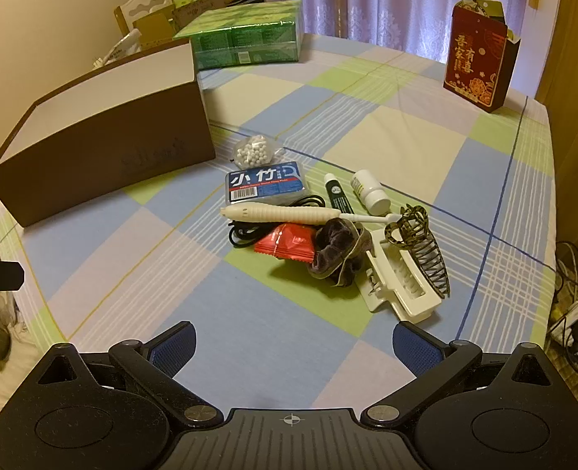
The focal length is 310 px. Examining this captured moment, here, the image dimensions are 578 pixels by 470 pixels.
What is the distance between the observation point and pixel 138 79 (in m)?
0.477

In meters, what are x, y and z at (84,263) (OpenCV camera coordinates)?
(-0.248, 0.032, 0.317)

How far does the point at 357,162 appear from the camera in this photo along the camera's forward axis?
1.221ft

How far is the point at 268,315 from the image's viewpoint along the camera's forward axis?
263 millimetres

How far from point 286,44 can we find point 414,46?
0.999 m

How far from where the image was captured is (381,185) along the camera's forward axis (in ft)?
1.049

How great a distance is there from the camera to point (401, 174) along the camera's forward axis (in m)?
0.354

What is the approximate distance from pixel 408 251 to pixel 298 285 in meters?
0.105

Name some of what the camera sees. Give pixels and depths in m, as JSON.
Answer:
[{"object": "white bottle", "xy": [369, 192], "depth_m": 0.314}, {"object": "green tissue pack", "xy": [246, 39], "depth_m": 0.535}, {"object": "white clip", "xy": [405, 290], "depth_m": 0.247}, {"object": "blue floss pick box", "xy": [266, 183], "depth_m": 0.319}, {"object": "cream wand", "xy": [284, 213], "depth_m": 0.283}, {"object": "red packet", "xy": [288, 242], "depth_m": 0.261}]

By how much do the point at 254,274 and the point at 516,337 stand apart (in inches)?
10.25

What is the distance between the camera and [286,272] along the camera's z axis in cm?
28.7

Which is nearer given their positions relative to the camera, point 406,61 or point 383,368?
point 383,368

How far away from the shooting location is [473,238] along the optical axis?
29.0cm

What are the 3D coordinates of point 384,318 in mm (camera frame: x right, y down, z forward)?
(82, 71, 250)

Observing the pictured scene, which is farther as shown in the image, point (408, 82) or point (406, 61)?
point (406, 61)

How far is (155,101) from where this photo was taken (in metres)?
0.323

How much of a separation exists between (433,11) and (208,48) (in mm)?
1079

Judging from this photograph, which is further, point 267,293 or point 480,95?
point 480,95
